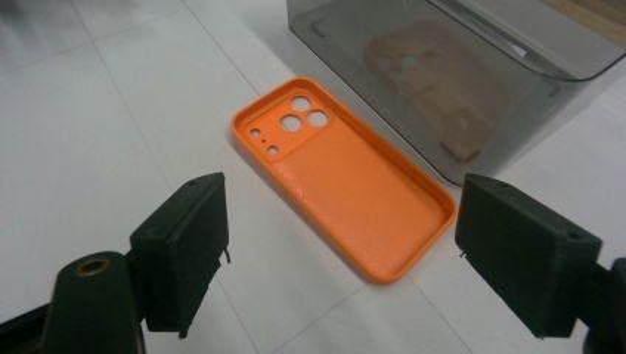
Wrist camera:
Looking through the camera, the orange case at column 381, row 210 is about two hundred seven millimetres away.
The span of the orange case at column 381, row 210 along its longest direction is one hundred fifty-six millimetres.
